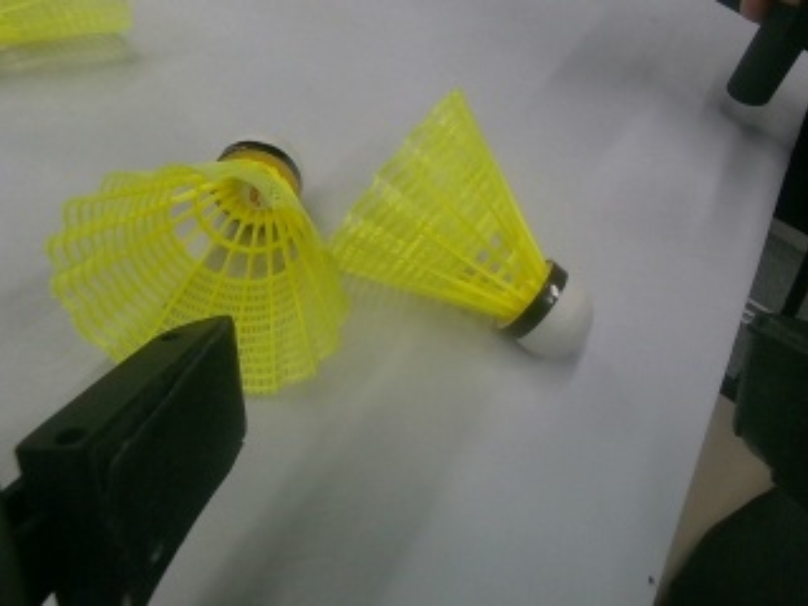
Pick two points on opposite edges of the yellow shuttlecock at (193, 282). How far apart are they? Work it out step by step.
True size ≈ 6.2 cm
Edge pixels: (71, 312), (326, 250)
Apparent size = √((326 - 71)² + (312 - 250)²) = 262 px
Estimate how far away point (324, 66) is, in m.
0.239
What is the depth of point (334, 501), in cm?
13.8
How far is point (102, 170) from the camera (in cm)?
17.8
